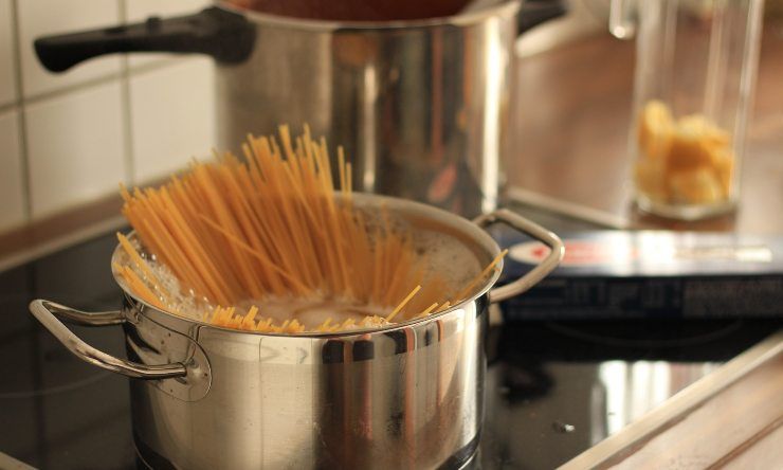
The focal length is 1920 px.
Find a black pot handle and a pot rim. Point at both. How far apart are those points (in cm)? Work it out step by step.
Black pot handle: at (156, 37), depth ≈ 124.3 cm
Pot rim: at (359, 199), depth ≈ 114.6 cm
Difference in the image plane ≈ 17.0 cm
Depth difference = 124.3 - 114.6 = 9.7 cm
Distance = √(difference in the image plane² + depth difference²) = √(17.0² + 9.7²) = 19.6 cm
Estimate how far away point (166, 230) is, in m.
1.09
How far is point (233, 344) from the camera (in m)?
0.98
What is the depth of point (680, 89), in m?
1.50
